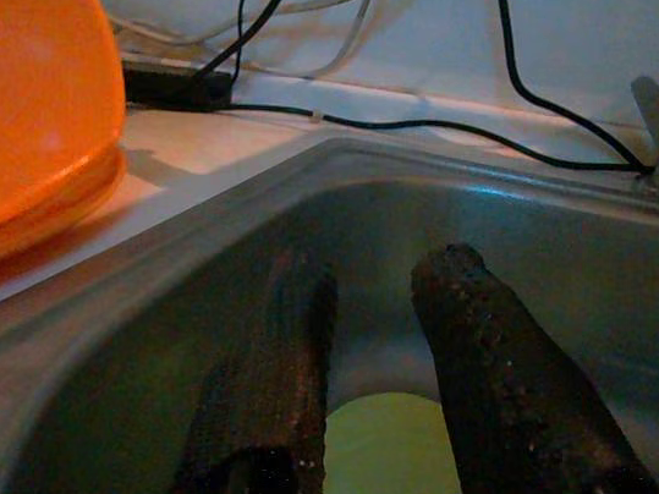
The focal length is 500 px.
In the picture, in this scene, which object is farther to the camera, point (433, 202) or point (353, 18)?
point (353, 18)

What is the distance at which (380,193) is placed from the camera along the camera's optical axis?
13.87 inches

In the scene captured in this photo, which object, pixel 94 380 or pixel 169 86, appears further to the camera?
pixel 169 86

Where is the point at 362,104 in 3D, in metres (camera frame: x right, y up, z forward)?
(0.030, 0.134, 0.454)

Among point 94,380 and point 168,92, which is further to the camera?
point 168,92

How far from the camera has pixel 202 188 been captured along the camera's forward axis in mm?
300

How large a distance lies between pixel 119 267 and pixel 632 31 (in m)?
0.390

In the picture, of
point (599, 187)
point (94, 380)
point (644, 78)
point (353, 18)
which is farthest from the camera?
point (353, 18)

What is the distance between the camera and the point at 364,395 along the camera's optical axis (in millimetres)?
361

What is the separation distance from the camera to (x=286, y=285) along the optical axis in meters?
0.087

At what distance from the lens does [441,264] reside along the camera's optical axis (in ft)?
0.300

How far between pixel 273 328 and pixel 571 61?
0.399 m

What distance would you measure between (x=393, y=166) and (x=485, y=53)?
13.9 centimetres

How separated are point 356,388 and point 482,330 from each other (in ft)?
1.003

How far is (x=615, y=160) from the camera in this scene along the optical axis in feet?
1.243

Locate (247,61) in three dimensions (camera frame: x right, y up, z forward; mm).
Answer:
(-84, 189, 492)

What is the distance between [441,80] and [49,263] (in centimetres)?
34.6

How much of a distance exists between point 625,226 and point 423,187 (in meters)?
0.139

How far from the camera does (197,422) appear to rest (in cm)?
6.4

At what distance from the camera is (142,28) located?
50.8 centimetres

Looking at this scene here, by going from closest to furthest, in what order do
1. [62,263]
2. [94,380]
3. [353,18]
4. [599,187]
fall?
[94,380] < [62,263] < [599,187] < [353,18]

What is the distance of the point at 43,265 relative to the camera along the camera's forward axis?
207 millimetres

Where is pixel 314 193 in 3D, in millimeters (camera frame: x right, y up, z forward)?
(-10, 35, 321)
